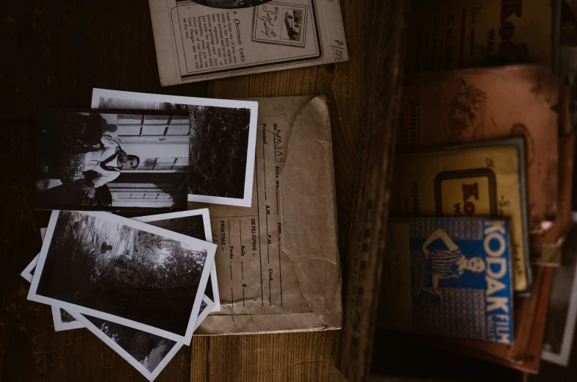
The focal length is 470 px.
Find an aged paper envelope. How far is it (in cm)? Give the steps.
Pixel: (281, 229)
Endpoints: (266, 330), (301, 97)
Size in the image = sqrt((301 - 266)^2 + (330 - 97)^2) = 236 px
True size: about 15.0 cm
Distance from the camera = focal length * true size / size in the image = 470 * 15.0 / 236 = 29.9 cm
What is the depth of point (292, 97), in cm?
30.1
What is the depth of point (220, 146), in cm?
29.7
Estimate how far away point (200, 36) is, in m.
0.30
